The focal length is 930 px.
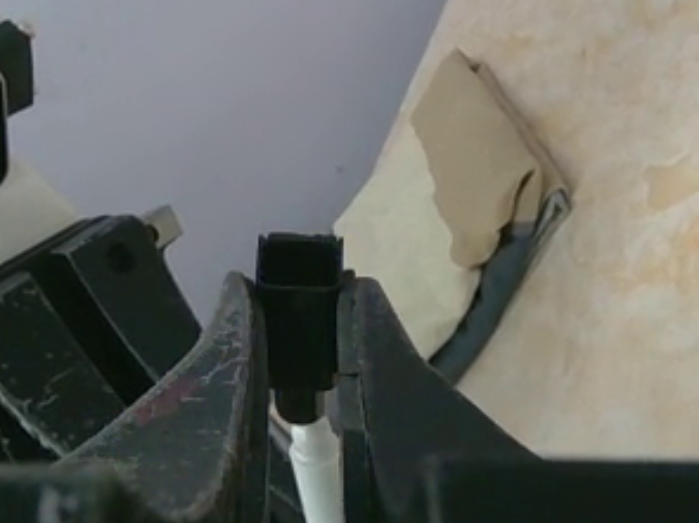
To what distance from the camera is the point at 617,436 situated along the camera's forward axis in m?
0.436

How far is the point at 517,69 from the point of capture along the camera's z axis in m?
0.623

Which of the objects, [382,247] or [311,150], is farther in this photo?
[311,150]

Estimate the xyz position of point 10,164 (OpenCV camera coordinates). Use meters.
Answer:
(-0.088, -0.025, 0.239)

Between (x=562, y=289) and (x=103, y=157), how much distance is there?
39.1 cm

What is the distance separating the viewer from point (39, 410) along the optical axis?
20.1cm

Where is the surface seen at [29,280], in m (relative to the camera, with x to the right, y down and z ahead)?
(-0.073, 0.004, 0.213)

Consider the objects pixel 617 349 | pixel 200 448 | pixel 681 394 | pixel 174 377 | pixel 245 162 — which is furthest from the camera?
pixel 245 162

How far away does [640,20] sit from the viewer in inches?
20.73

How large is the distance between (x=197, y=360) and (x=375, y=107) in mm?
711

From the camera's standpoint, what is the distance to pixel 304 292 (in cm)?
13.8

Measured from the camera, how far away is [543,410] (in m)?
0.485

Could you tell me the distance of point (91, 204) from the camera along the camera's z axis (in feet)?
2.392

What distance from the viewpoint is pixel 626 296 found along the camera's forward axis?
46.2 cm

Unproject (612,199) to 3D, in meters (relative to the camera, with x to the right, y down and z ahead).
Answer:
(0.140, -0.033, 0.495)

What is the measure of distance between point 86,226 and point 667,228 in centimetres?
31.3

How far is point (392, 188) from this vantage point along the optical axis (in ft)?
2.162

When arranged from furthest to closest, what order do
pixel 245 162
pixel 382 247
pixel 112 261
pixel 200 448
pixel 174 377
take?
pixel 245 162 > pixel 382 247 > pixel 112 261 > pixel 174 377 > pixel 200 448

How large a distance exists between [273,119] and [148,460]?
0.704 m

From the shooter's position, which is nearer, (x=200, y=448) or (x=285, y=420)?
(x=200, y=448)

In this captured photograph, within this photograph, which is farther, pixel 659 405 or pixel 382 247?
pixel 382 247

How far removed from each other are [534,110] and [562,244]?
0.113m

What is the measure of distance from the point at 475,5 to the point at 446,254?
9.80 inches
